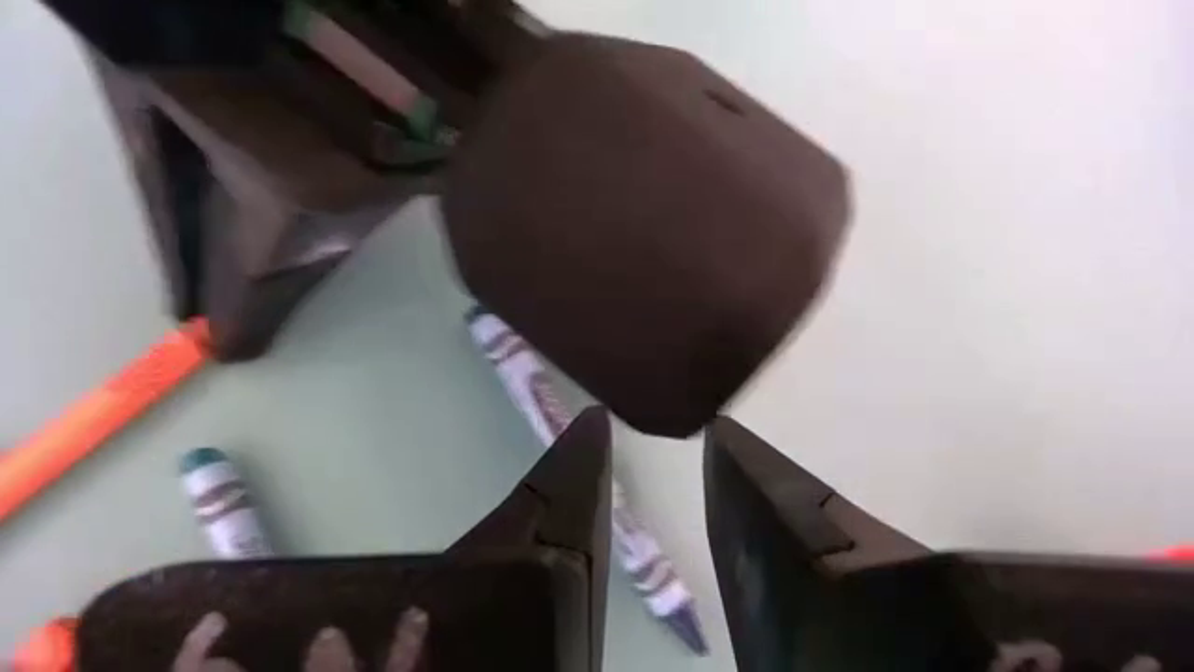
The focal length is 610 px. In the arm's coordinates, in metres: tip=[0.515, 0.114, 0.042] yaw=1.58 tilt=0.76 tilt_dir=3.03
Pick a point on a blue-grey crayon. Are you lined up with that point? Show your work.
Blue-grey crayon: at (532, 392)
Where the gripper would land if lowered vertically: (635, 473)
Offset right in the picture ~ -0.024 m
Offset up in the picture ~ 0.017 m
Picture right, in the arm's axes = (cos(yaw), sin(yaw)) = (cos(1.58), sin(1.58)) = (-0.009, 1.000)
Picture up, in the arm's axes = (-sin(yaw), cos(yaw)) = (-1.000, -0.009)
Move = offset right * picture right + offset up * picture up = -0.024 * (-0.009, 1.000) + 0.017 * (-1.000, -0.009) = (-0.017, -0.024) m
Target = tip + move = (0.515, 0.114) + (-0.017, -0.024) = (0.498, 0.090) m
Distance to move = sqrt((-0.017)**2 + (-0.024)**2) = 0.029 m
Lined up (within 0.02 m)? 0.029 >= 0.02, so no
